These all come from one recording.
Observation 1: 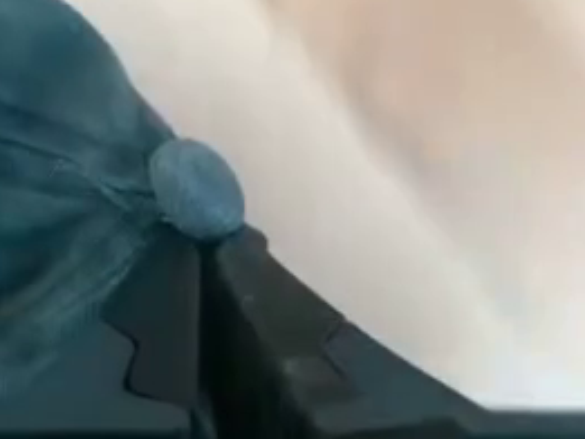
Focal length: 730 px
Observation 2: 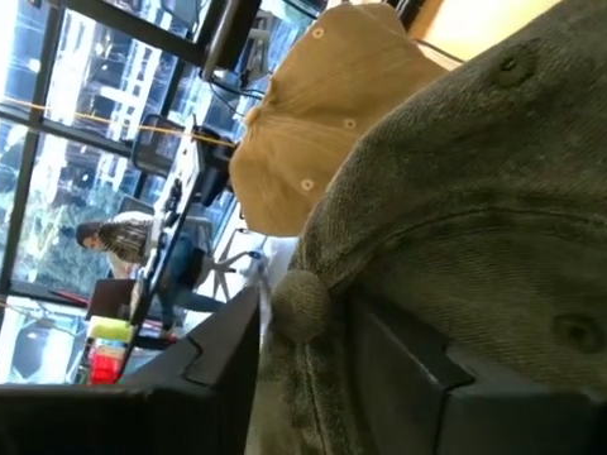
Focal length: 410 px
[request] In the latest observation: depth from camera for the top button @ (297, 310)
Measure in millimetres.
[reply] 98 mm
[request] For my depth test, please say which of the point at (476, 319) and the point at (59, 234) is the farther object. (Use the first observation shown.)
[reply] the point at (476, 319)
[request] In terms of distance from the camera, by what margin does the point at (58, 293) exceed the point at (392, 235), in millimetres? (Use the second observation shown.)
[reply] 3283 mm
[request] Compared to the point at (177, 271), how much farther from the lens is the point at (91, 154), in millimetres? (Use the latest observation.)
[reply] 426 mm
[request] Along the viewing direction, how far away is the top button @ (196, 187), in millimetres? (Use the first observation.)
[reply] 109 mm
